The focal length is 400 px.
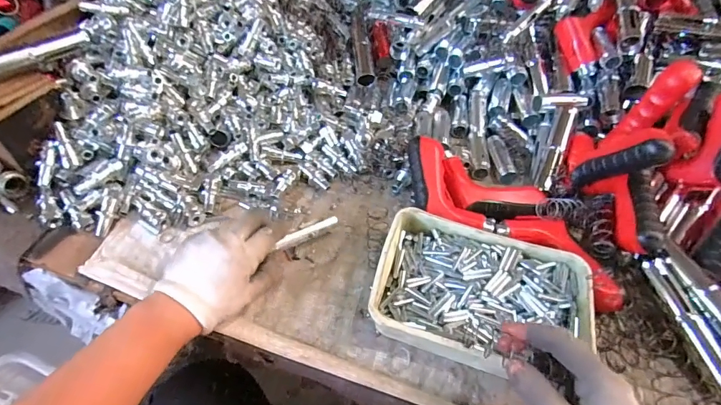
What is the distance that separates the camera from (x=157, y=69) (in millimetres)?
500

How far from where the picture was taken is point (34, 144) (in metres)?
0.43

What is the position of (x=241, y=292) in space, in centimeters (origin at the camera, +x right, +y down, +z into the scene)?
(-10.6, 8.0, 35.6)

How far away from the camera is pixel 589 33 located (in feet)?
1.84

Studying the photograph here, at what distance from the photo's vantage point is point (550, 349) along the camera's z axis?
0.29 m

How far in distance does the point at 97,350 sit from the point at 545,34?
646 mm

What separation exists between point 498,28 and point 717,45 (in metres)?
0.31

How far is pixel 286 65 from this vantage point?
0.55 meters

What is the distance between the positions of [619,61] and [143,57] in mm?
613

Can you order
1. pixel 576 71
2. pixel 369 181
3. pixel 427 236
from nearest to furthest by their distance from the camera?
pixel 427 236, pixel 369 181, pixel 576 71

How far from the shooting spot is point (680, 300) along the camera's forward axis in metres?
0.40

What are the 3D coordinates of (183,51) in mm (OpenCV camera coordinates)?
(-230, -197, 522)

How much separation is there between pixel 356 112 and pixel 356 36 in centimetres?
15.1

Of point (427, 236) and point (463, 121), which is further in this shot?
point (463, 121)

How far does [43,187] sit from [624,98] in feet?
2.37

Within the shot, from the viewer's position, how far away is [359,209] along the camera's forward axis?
0.49 metres

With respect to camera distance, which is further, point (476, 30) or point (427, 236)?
point (476, 30)

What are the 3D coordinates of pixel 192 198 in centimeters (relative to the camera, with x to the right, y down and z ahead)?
(-19.1, -0.4, 45.7)

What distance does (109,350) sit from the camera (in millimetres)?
304

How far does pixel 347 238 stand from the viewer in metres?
0.46

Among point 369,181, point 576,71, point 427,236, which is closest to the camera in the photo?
point 427,236

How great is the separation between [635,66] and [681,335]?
35.4 cm

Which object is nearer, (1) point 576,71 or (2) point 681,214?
(2) point 681,214
